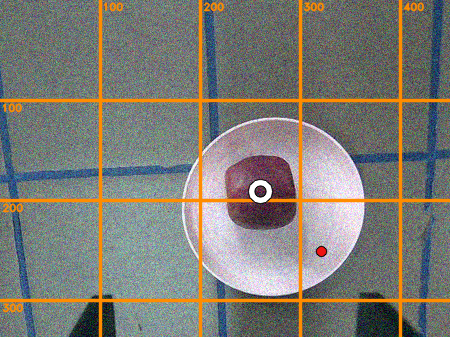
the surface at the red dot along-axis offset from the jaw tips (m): 0.297
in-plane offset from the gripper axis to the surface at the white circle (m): right 0.035 / up 0.006
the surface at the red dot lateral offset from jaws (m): right 0.113
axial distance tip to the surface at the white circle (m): 0.228
